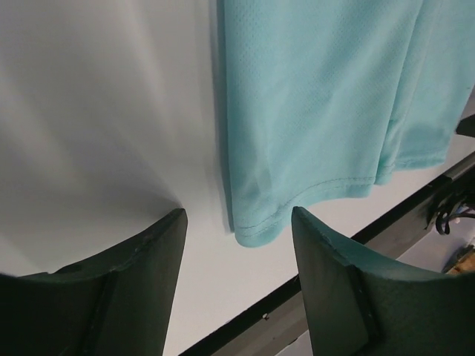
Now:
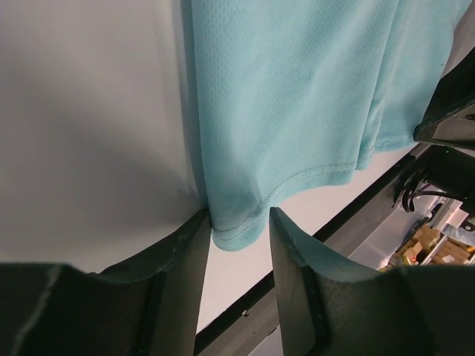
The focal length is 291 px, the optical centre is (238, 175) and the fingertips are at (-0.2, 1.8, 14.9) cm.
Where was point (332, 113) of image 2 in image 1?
[350, 131]
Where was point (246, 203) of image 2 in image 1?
[267, 205]
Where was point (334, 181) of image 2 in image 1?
[353, 194]
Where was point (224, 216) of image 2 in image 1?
[245, 214]
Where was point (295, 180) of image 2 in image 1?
[314, 190]
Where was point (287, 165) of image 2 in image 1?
[306, 175]
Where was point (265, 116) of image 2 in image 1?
[286, 131]
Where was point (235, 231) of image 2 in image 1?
[254, 229]
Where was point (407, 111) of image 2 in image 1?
[432, 132]
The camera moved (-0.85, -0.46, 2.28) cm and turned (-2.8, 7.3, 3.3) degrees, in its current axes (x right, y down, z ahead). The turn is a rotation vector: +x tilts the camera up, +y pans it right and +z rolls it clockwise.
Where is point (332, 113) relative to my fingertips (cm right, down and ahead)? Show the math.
Same point in image 1: (350, 131)
Lens distortion: small
Corrected for the turn = (350, 131) rotated by (2.8, -7.3, -3.3) degrees = (307, 113)
Shift in x = 307 - 332 = -25 px
Pixels from centre = 307 - 238 = 69 px
Depth = (focal length * move right - pixels from centre * move ahead) / shift = (291 * (-0.85) - 69 * 2.28) / (-25) = (-247.35 - 157.32) / (-25) = -404.67 / (-25) = 16.2 cm
Right of the camera = (x - centre x) * depth / focal length = (332 - 238) * 16.2 / 291 = 5.2 cm
Down from the camera = (y - centre y) * depth / focal length = (113 - 175) * 16.2 / 291 = -3.5 cm
Offset = (right, down, depth) - fingertips = (5.2, -3.5, 16.2) - (-0.2, 1.8, 14.9) = (5.4, -5.3, 1.3) cm
Would closing now pinch that exact spot? no
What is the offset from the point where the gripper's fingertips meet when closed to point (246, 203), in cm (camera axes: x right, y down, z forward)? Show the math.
Same point in image 1: (267, 205)
Lens distortion: small
Corrected for the turn = (267, 205) rotated by (2.8, -7.3, -3.3) degrees = (231, 190)
Shift in x = 231 - 246 = -15 px
Pixels from centre = 231 - 238 = -7 px
Depth = (focal length * move right - pixels from centre * move ahead) / shift = (291 * (-0.85) - (-7) * 2.28) / (-15) = (-247.35 - (-15.96)) / (-15) = -231.39 / (-15) = 15.4 cm
Right of the camera = (x - centre x) * depth / focal length = (246 - 238) * 15.4 / 291 = 0.4 cm
Down from the camera = (y - centre y) * depth / focal length = (203 - 175) * 15.4 / 291 = 1.5 cm
Offset = (right, down, depth) - fingertips = (0.4, 1.5, 15.4) - (-0.2, 1.8, 14.9) = (0.6, -0.3, 0.5) cm
Would closing now pinch that exact spot? yes
